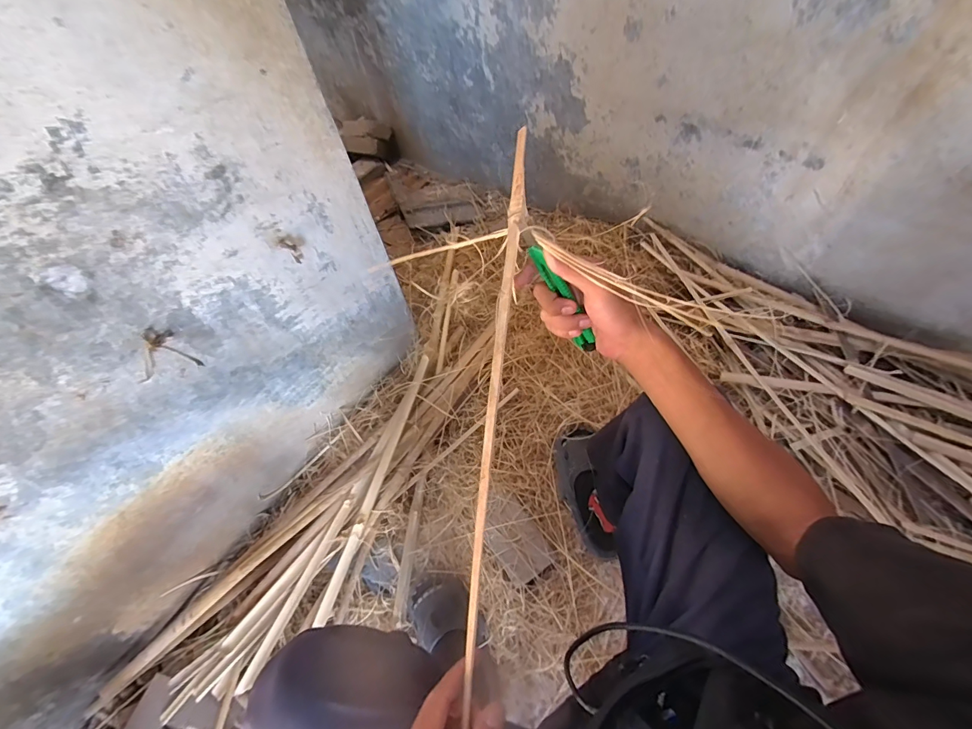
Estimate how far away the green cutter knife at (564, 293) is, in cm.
41.9
